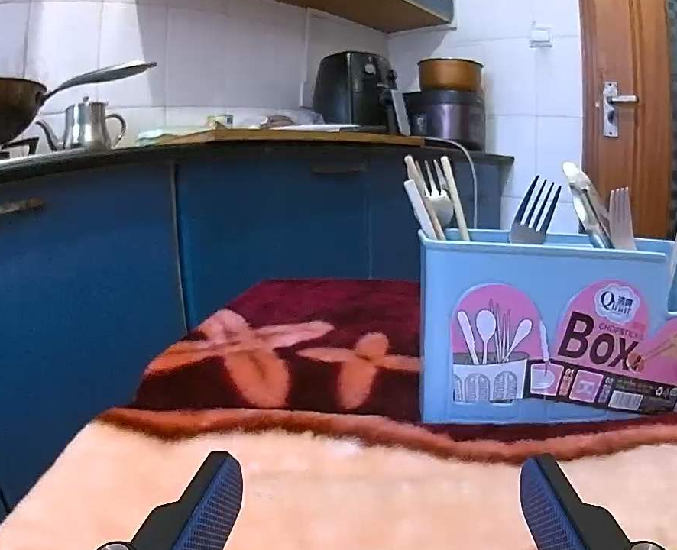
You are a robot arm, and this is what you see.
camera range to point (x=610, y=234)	27.6 cm
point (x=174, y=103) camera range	116.1 cm
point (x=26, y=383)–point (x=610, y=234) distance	68.0 cm
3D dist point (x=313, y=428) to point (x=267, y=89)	132.5 cm
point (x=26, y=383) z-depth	53.1 cm
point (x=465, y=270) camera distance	24.3 cm
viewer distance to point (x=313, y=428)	25.5 cm
